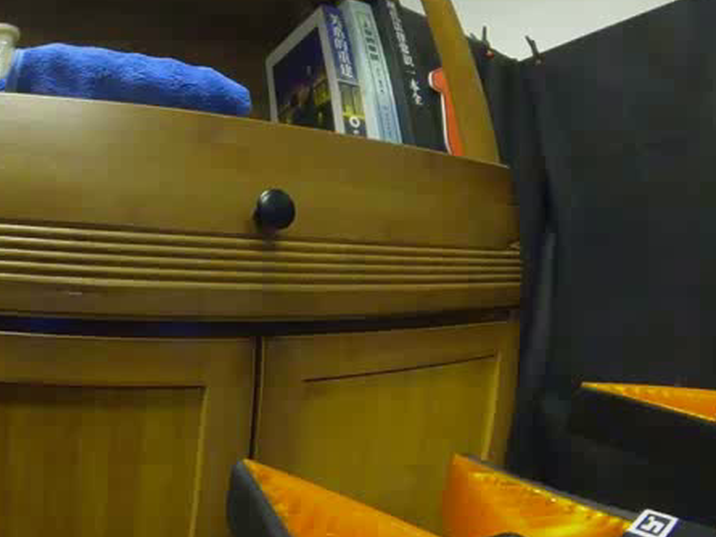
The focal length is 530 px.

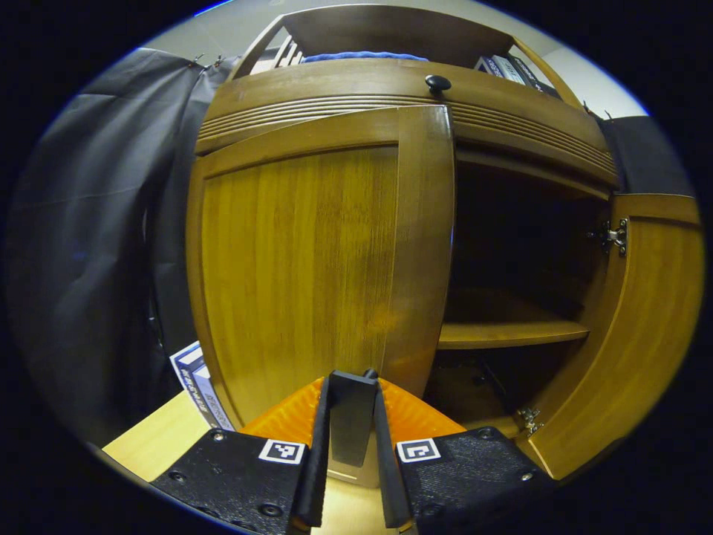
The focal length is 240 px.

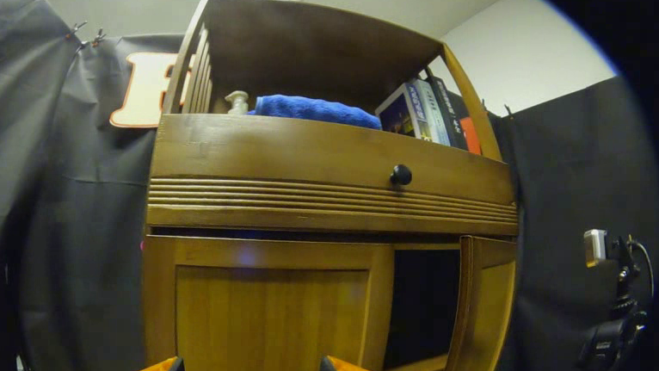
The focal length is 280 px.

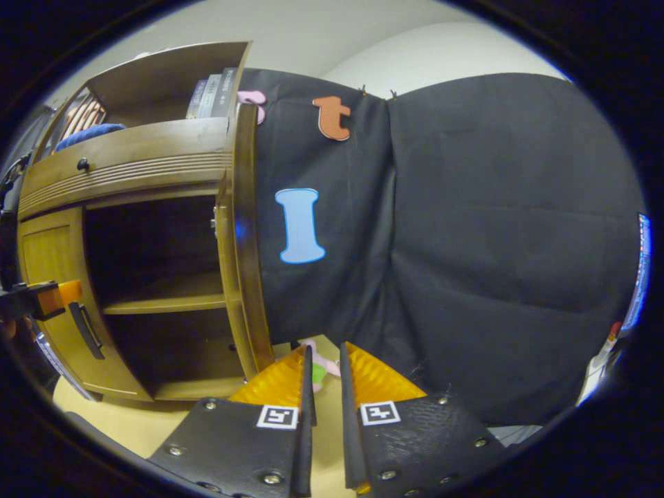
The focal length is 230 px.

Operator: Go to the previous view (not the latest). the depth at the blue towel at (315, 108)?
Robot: 14.2 inches
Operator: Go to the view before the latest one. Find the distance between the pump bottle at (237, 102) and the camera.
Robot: 21.6 inches
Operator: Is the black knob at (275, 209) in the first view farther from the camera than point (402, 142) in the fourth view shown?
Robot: No
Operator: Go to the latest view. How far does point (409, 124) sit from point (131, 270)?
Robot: 52.7 inches
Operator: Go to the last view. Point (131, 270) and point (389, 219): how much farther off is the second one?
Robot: 21.2 inches
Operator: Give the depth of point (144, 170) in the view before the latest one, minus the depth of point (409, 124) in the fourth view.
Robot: -13.0 inches
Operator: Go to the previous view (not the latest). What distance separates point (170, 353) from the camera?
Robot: 7.1 inches
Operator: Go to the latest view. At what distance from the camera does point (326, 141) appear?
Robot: 33.3 inches
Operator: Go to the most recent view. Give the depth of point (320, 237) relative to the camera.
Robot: 34.2 inches
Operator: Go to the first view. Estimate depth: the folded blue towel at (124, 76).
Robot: 11.7 inches
